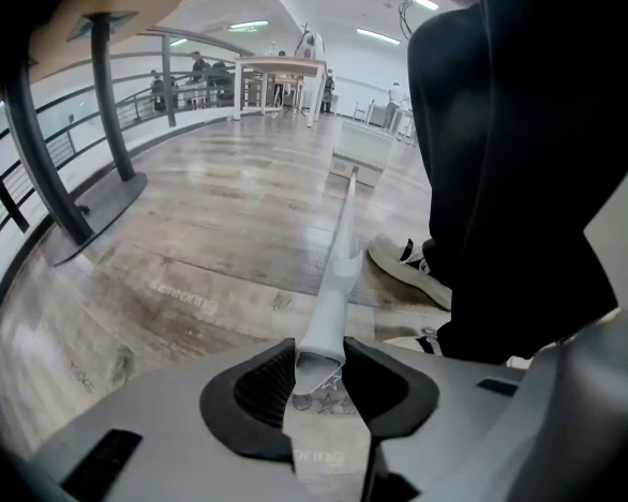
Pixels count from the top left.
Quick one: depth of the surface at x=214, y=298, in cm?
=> Approx. 25.8 cm.
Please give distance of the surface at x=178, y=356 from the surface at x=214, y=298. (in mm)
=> Approx. 117 mm.
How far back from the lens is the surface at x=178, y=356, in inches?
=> Approx. 7.1 in.
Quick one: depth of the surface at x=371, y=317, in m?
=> Approx. 0.285 m.
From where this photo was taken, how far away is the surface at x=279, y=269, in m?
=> Approx. 0.322 m.
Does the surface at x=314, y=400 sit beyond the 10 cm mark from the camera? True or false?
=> True.
